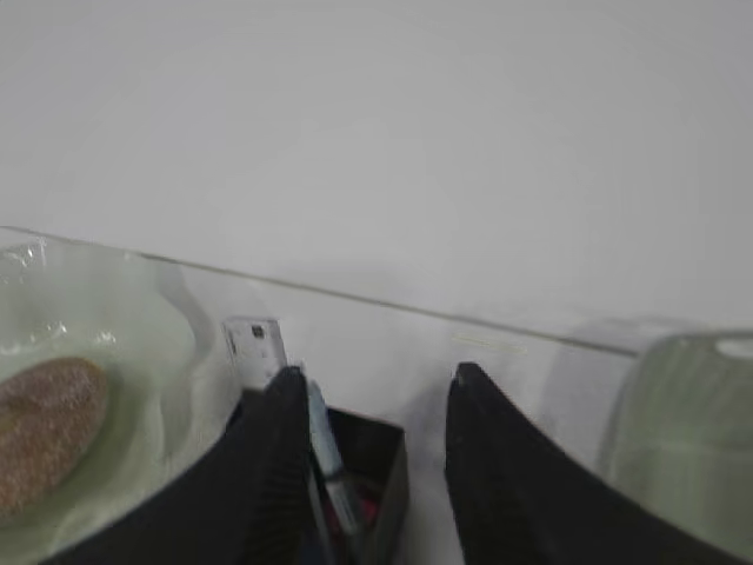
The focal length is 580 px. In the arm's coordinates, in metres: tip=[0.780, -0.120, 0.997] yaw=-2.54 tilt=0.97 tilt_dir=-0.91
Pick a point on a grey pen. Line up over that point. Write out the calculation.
Grey pen: at (346, 503)
Going straight down, the gripper lands at: (396, 495)
Offset right in the image ≈ -0.020 m
Offset up in the image ≈ -0.003 m
Image right, in the arm's axes = (cos(yaw), sin(yaw)) = (cos(-2.54), sin(-2.54)) = (-0.824, -0.566)
Image up, in the arm's axes = (-sin(yaw), cos(yaw)) = (0.566, -0.824)
Move = offset right * image right + offset up * image up = -0.020 * (-0.824, -0.566) + (-0.003) * (0.566, -0.824) = (0.015, 0.014) m
New position = tip + move = (0.780, -0.120) + (0.015, 0.014) = (0.795, -0.106) m
Length of the move = sqrt(0.015^2 + 0.014^2) = 0.021 m
Lined up to begin with (within 0.02 m)? 0.021 >= 0.02, so no
